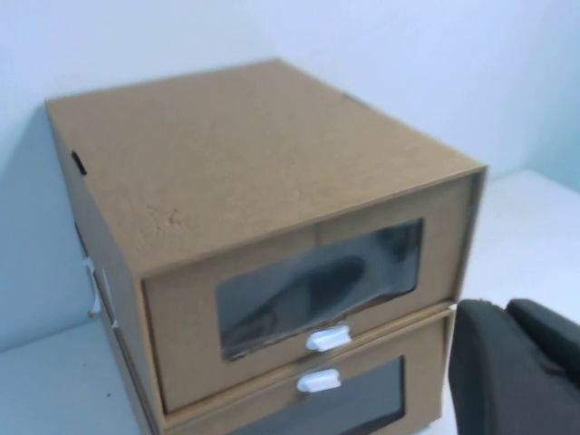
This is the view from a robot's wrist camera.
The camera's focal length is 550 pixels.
- Please report the distance between the lens and the spot at pixel (302, 193).
- 37.4 cm.
- Give the depth of the spot at pixel (439, 360) relative to the camera.
- 49.1 cm.
- Could you estimate how far the spot at pixel (320, 231) is from the camera?
- 35.9 cm.
